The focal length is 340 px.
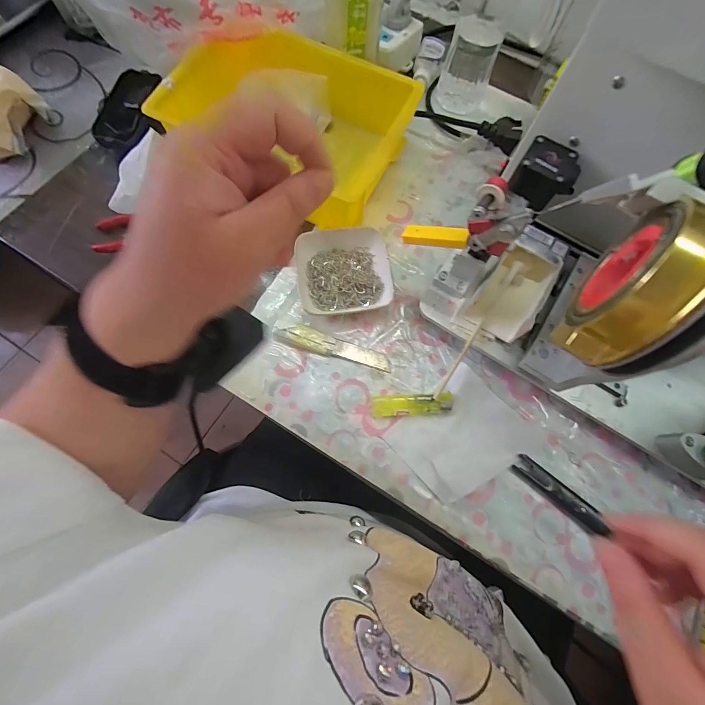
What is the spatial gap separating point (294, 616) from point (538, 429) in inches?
11.14

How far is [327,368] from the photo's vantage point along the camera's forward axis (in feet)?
1.133

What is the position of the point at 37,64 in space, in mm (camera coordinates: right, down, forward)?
(-419, -383, 456)

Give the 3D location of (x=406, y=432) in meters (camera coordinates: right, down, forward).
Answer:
(0.052, 0.078, 0.331)

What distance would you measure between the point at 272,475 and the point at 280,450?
0.104ft

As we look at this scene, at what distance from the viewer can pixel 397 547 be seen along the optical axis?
235mm

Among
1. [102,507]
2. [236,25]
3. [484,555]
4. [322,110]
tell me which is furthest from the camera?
[322,110]

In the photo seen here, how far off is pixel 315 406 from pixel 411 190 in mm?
287

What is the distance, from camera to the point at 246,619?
14.0 centimetres

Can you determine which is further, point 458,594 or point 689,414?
point 689,414

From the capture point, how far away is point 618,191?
21.0 cm

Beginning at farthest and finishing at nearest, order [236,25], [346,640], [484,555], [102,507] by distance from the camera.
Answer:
[236,25] → [484,555] → [102,507] → [346,640]

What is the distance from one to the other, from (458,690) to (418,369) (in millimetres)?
237

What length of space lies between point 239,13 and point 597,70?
343 millimetres

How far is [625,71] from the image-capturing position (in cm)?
25.1

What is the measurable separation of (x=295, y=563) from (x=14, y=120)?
565mm

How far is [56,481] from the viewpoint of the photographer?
0.583 ft

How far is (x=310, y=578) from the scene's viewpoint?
17.6 centimetres

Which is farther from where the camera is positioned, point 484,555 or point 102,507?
point 484,555

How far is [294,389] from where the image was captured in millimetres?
340

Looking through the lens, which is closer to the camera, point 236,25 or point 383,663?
point 383,663

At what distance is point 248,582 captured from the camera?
158 millimetres

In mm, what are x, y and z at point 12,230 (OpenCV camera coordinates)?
(-392, -141, 395)
